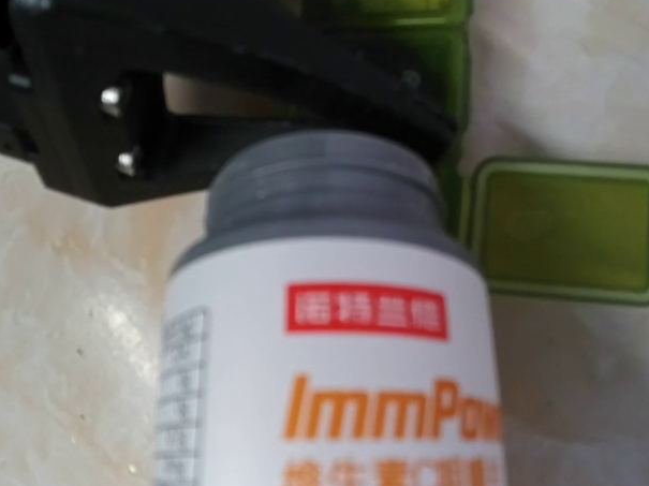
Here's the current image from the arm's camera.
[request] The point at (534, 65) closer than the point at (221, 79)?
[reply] No.
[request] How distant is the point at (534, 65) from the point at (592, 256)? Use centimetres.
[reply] Roughly 5.9 cm.
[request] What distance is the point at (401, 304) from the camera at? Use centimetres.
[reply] Close to 6.3 cm.
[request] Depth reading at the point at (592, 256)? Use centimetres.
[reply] Roughly 10.3 cm.
